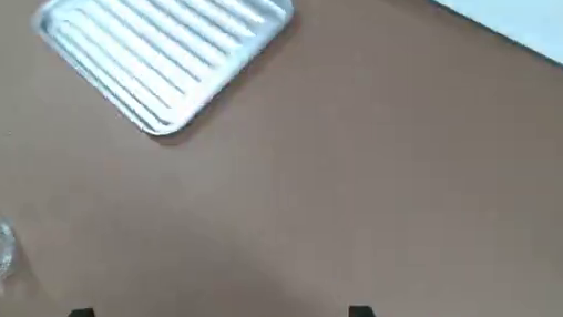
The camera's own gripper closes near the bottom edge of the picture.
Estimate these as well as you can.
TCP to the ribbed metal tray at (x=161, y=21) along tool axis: 13.3 inches
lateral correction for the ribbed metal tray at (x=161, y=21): Left
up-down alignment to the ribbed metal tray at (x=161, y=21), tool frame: 6.6 inches up
